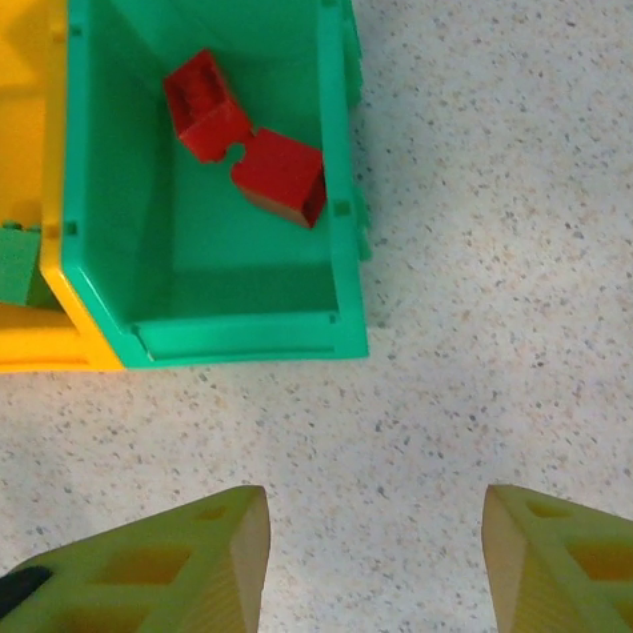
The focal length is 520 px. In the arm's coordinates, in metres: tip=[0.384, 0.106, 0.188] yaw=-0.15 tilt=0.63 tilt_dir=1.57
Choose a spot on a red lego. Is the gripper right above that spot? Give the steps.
Red lego: at (209, 119)
Spot straight below the gripper: (410, 441)
Error right in the picture ≈ -0.088 m
Error up in the picture ≈ 0.149 m
Picture right, in the arm's axes = (cos(yaw), sin(yaw)) = (cos(-0.15), sin(-0.15)) = (0.989, -0.149)
Picture up, in the arm's axes = (-sin(yaw), cos(yaw)) = (0.149, 0.989)
Move = error right · picture right + error up · picture up = -0.088 · (0.989, -0.149) + 0.149 · (0.149, 0.989) = (-0.065, 0.160) m
Goal = tip + move = (0.384, 0.106) + (-0.065, 0.160) = (0.319, 0.266) m
Distance to move = √((-0.065)² + 0.160²) = 0.173 m
Lined up (within 0.02 m)? 0.173 ≥ 0.02, so no
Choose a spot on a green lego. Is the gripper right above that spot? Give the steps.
Green lego: at (8, 279)
Spot straight below the gripper: (410, 441)
Error right in the picture ≈ -0.200 m
Error up in the picture ≈ 0.082 m
Picture right, in the arm's axes = (cos(yaw), sin(yaw)) = (cos(-0.15), sin(-0.15)) = (0.989, -0.149)
Picture up, in the arm's axes = (-sin(yaw), cos(yaw)) = (0.149, 0.989)
Move = error right · picture right + error up · picture up = -0.200 · (0.989, -0.149) + 0.082 · (0.149, 0.989) = (-0.186, 0.111) m
Goal = tip + move = (0.384, 0.106) + (-0.186, 0.111) = (0.198, 0.217) m
Distance to move = √((-0.186)² + 0.111²) = 0.217 m
Lined up (within 0.02 m)? 0.217 ≥ 0.02, so no
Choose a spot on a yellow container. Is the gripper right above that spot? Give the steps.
Yellow container: at (1, 40)
Spot straight below the gripper: (410, 441)
Error right in the picture ≈ -0.200 m
Error up in the picture ≈ 0.201 m
Picture right, in the arm's axes = (cos(yaw), sin(yaw)) = (cos(-0.15), sin(-0.15)) = (0.989, -0.149)
Picture up, in the arm's axes = (-sin(yaw), cos(yaw)) = (0.149, 0.989)
Move = error right · picture right + error up · picture up = -0.200 · (0.989, -0.149) + 0.201 · (0.149, 0.989) = (-0.168, 0.229) m
Goal = tip + move = (0.384, 0.106) + (-0.168, 0.229) = (0.216, 0.335) m
Distance to move = √((-0.168)² + 0.229²) = 0.284 m
Lined up (within 0.02 m)? 0.284 ≥ 0.02, so no
